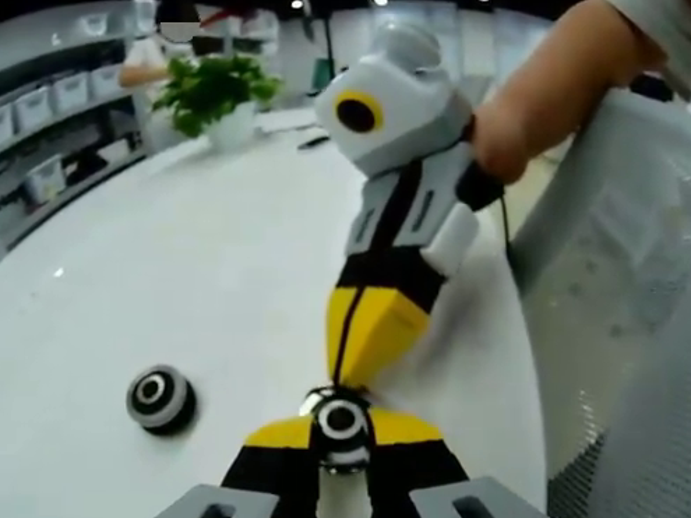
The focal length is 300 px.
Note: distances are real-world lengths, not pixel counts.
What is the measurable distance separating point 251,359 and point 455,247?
0.135m

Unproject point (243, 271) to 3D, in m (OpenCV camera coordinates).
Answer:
(-0.090, 0.010, 0.252)

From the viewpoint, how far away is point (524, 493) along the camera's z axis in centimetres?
8.8

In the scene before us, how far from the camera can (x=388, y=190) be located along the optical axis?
0.574 feet

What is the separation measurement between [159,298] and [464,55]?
212.70 inches

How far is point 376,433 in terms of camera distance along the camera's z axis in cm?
8.8

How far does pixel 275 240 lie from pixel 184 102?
0.610 metres

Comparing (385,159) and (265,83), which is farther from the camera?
(265,83)

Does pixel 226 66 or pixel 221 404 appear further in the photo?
pixel 226 66

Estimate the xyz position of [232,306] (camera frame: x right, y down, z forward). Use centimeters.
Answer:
(-8.7, 3.6, 21.4)

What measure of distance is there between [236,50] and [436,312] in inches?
168.35

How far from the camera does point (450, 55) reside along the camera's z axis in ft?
12.737

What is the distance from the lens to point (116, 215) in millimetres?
448

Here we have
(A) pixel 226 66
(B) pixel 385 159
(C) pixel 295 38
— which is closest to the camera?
(B) pixel 385 159

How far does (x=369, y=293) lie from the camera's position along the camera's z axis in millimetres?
132

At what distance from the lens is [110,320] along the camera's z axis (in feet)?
0.675

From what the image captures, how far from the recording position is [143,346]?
0.592 ft
